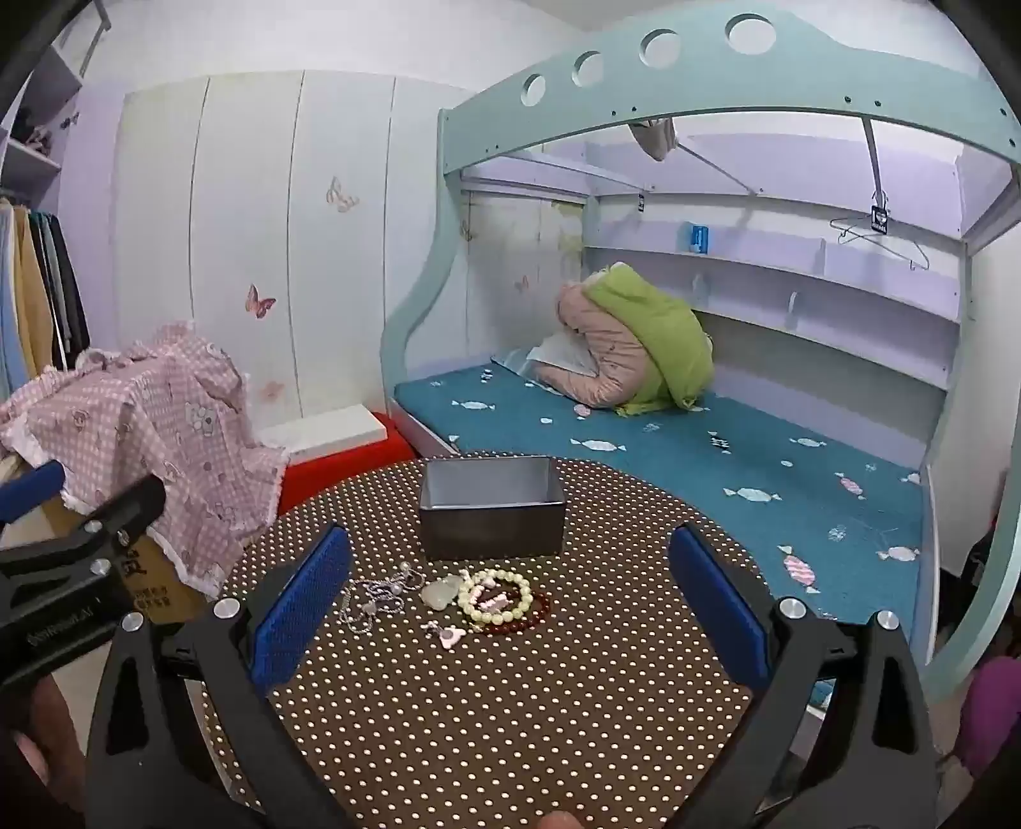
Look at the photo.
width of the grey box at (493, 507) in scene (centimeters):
14
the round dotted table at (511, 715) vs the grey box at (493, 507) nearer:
round dotted table
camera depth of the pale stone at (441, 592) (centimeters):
34
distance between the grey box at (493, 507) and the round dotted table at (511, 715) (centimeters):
19
